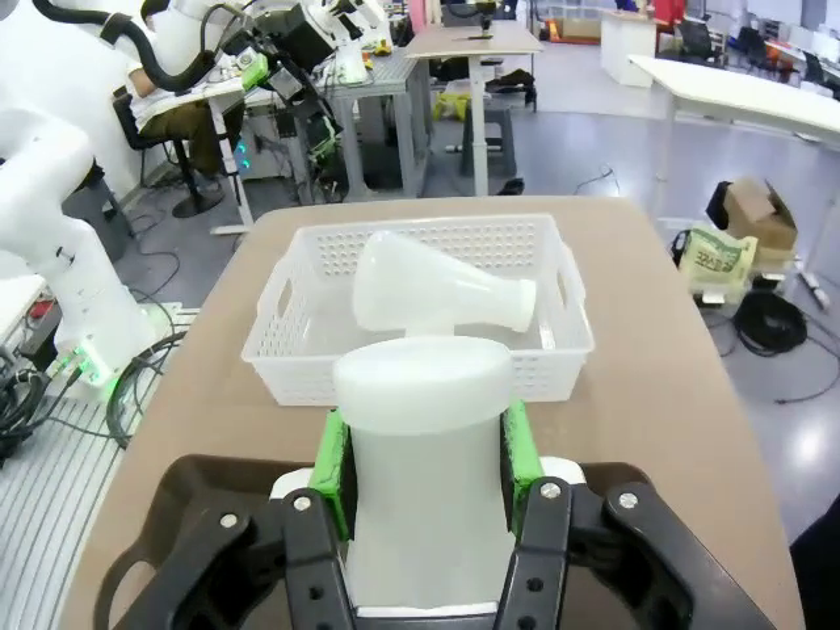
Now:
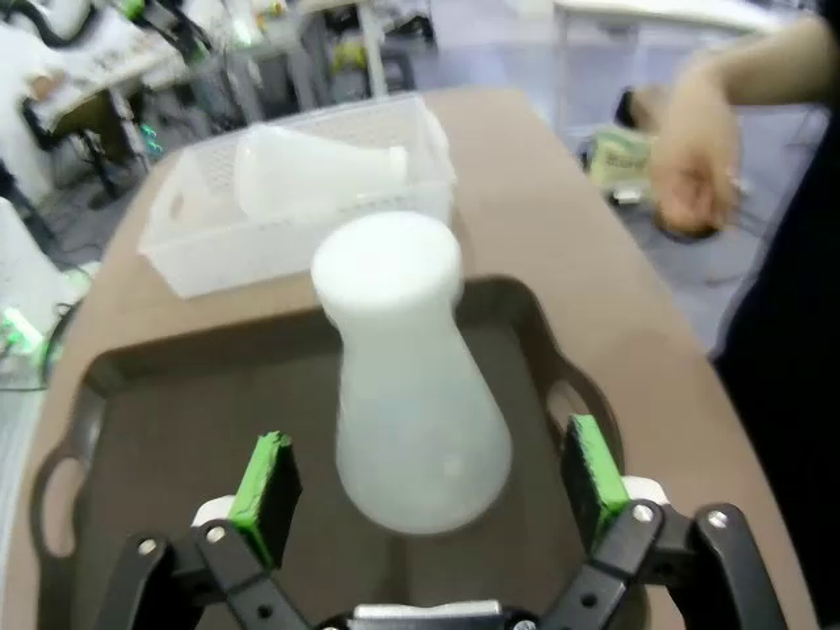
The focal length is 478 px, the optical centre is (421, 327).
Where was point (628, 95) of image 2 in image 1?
[724, 190]
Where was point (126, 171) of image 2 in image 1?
[215, 186]
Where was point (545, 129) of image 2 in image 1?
[669, 264]
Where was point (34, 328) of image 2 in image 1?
[105, 363]
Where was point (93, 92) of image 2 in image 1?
[192, 102]
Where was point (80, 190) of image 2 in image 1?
[166, 194]
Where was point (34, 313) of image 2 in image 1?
[107, 348]
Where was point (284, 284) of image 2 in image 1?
hidden
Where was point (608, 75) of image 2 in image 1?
[703, 160]
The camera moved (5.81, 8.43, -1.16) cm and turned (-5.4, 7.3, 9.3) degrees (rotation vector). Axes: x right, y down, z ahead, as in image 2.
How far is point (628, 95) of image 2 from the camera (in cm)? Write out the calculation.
Same point in image 1: (724, 190)
Lens distortion: too large to triangulate
Depth by eye: about 187.5 cm
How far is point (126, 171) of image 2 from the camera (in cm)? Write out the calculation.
Same point in image 1: (215, 186)
Lens distortion: too large to triangulate
Depth by eye: about 264.1 cm
